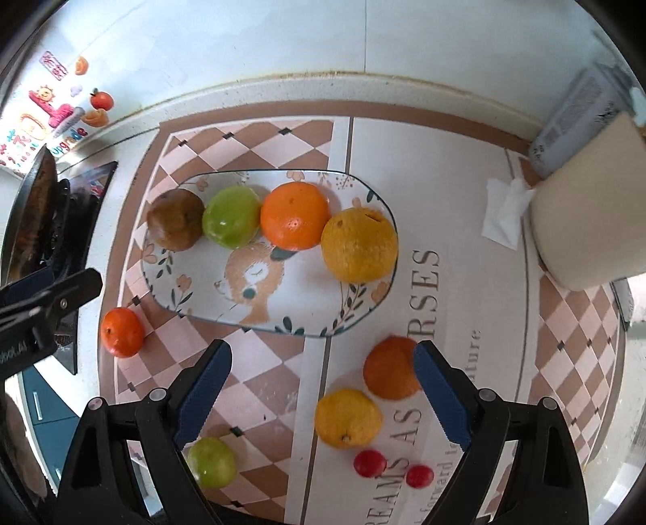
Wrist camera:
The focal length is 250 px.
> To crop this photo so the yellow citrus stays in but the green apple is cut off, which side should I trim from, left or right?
left
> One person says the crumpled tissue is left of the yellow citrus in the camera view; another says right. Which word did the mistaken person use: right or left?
left
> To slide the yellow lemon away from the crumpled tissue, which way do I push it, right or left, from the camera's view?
left
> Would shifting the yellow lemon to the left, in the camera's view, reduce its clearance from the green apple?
yes
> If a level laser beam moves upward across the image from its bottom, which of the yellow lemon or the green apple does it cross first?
the yellow lemon
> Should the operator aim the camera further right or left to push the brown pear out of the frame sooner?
right
